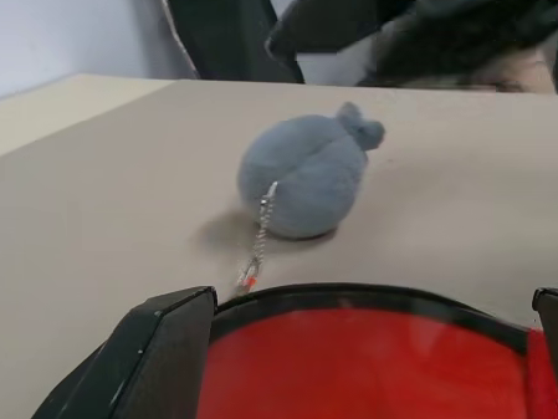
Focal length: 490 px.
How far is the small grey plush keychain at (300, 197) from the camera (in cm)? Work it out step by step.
True size: about 7.4 cm
Edges: (258, 140), (327, 233)
Size in the image = sqrt((327 - 258)^2 + (233 - 140)^2) = 116 px
Distance = focal length * true size / size in the image = 490 * 7.4 / 116 = 31.3 cm
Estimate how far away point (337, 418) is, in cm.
20.1
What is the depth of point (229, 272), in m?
0.31
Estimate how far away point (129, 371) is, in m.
0.06
